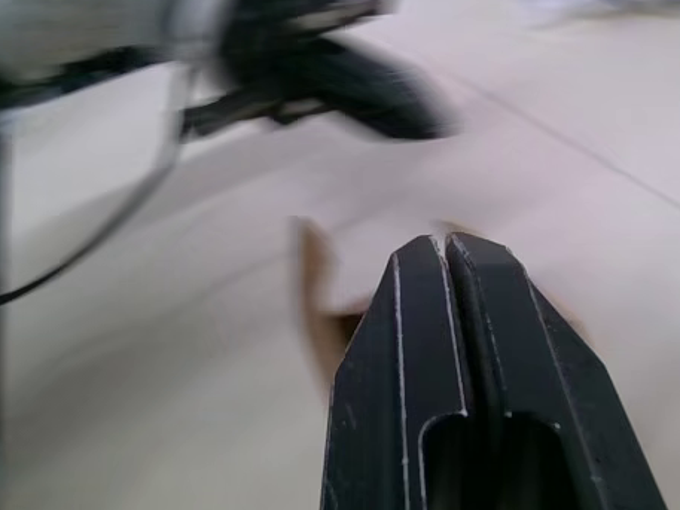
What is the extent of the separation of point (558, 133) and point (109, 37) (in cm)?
30.2

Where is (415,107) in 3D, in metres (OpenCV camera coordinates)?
(0.030, -0.059, 0.230)

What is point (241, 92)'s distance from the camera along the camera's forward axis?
0.842 feet

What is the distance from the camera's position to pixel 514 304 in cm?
7.0

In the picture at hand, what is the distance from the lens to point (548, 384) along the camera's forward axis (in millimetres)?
61

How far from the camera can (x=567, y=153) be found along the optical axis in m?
0.39

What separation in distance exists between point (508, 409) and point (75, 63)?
0.30 metres

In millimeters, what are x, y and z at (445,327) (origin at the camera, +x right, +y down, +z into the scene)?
(12, 9, 69)

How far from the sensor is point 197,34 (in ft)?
0.82

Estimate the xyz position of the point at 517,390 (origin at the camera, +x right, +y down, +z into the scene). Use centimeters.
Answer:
(1.8, 1.4, 6.0)

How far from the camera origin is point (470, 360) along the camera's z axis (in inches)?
2.67

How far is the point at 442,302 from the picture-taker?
7.2 cm

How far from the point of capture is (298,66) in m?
0.24

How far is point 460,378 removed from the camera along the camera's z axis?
0.207 feet
